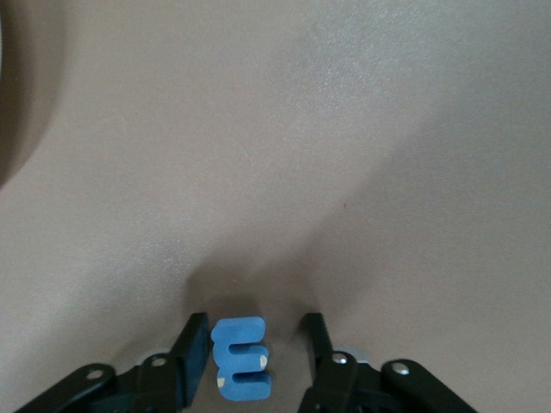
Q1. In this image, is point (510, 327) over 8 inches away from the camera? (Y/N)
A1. N

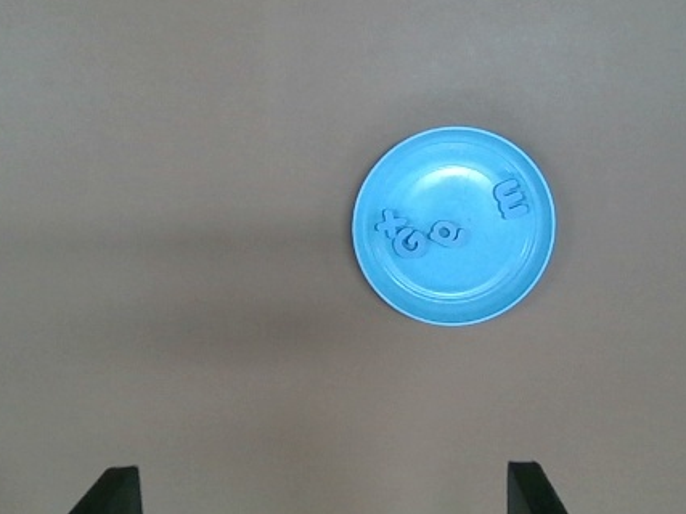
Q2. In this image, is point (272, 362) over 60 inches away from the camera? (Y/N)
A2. N

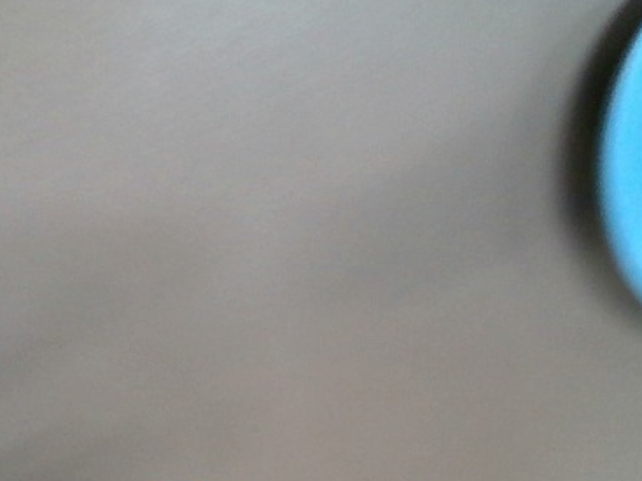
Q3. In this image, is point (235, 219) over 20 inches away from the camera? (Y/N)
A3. N

